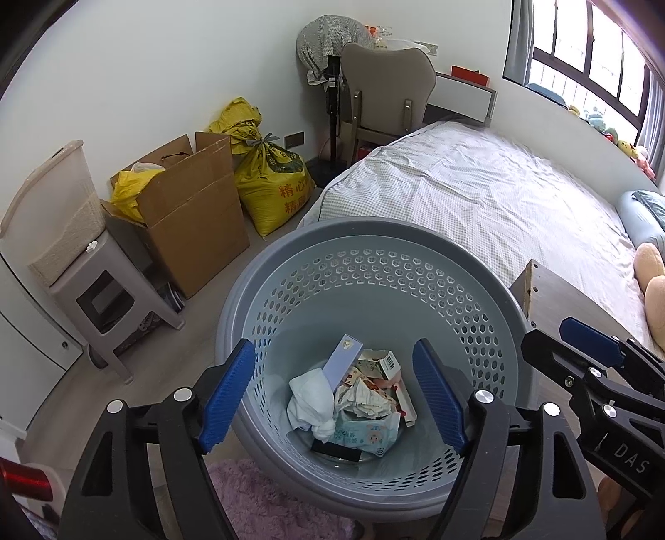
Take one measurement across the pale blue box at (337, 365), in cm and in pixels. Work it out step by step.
Physical size ~ 7.1 cm
Opposite edges: (327, 380), (356, 339)
Apparent size = sqrt((356 - 327)**2 + (380 - 339)**2) = 50 px
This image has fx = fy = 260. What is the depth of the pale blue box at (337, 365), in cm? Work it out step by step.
Distance from the camera = focal length * physical size / apparent size = 260 * 7.1 / 50 = 36.9 cm
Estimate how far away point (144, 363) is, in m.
0.749
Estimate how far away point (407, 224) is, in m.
0.254
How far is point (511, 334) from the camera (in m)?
0.195
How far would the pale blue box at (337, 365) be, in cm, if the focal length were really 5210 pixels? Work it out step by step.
Distance from the camera = focal length * physical size / apparent size = 5210 * 7.1 / 50 = 739.8 cm
